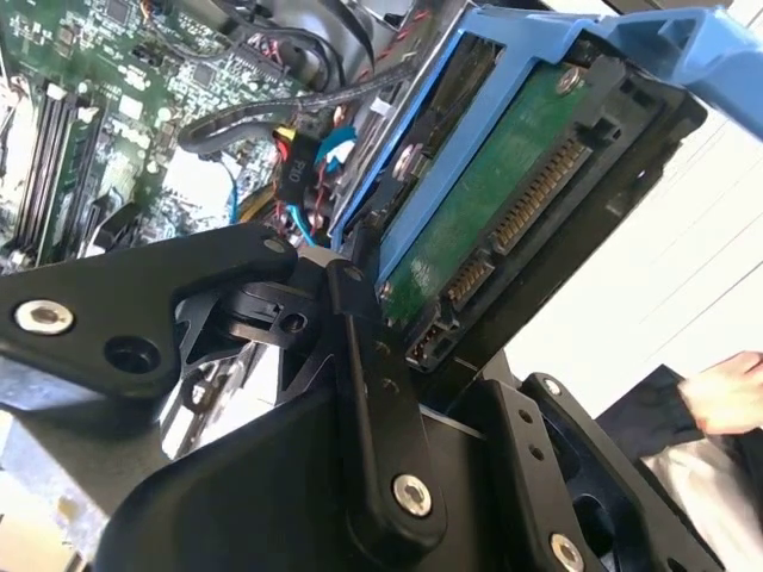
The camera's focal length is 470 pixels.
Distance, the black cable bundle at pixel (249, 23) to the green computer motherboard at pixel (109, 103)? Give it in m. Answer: 0.117
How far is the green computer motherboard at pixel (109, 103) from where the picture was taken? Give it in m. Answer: 0.322
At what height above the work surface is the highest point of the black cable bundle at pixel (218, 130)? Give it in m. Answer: 0.149
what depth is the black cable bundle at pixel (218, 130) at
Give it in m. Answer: 0.186
